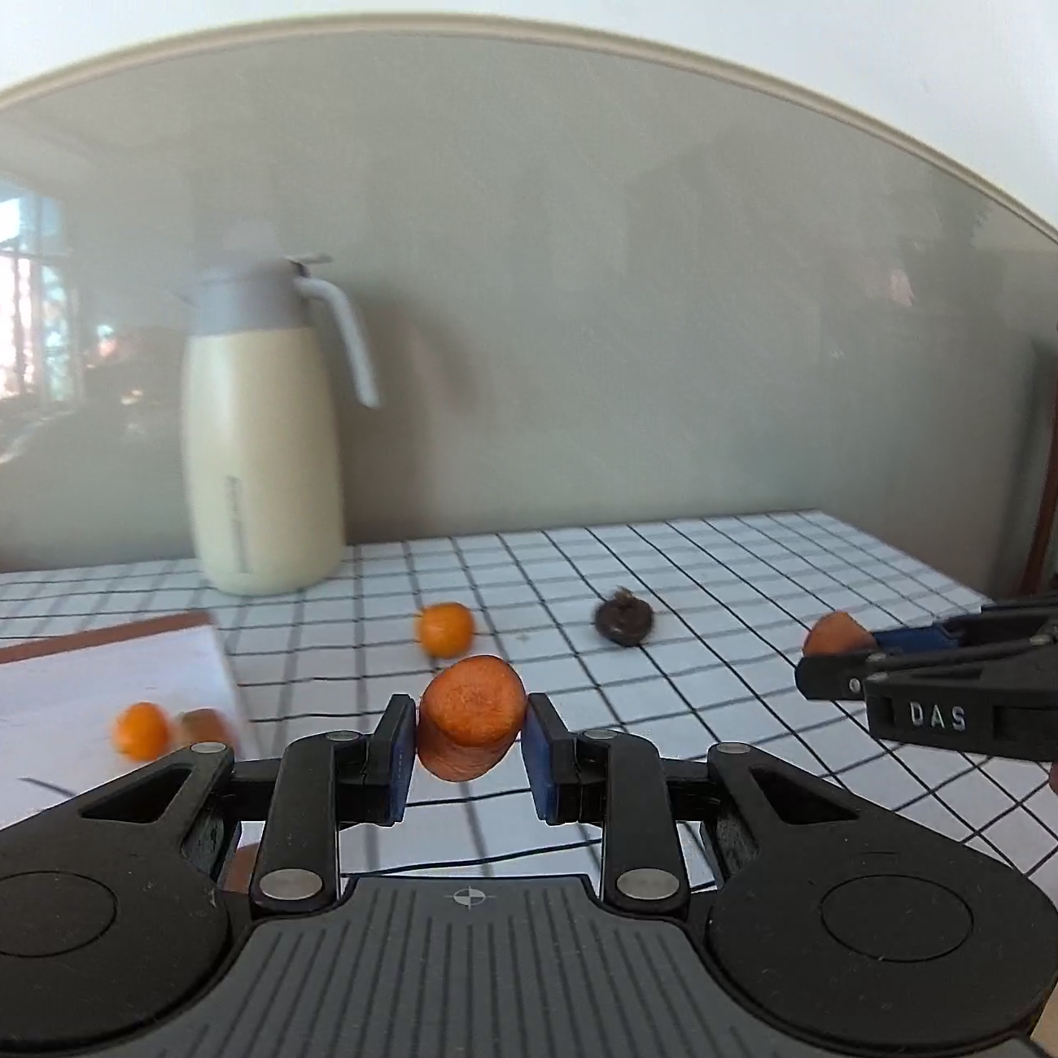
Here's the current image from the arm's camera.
Imagine looking back at the camera from the far side of the scene. Would the cream thermos jug near <260, 442> be on your right or left compared to the dark round fruit near <622, 618>? -> right
If someone behind the camera can't find the cream thermos jug near <260, 442>, should I say check to the right or left of the dark round fruit near <622, 618>? -> left
Sorting by position in the frame with the lowest in the image listed first, which of the cream thermos jug near <260, 442> or the dark round fruit near <622, 618> comes first? -> the dark round fruit
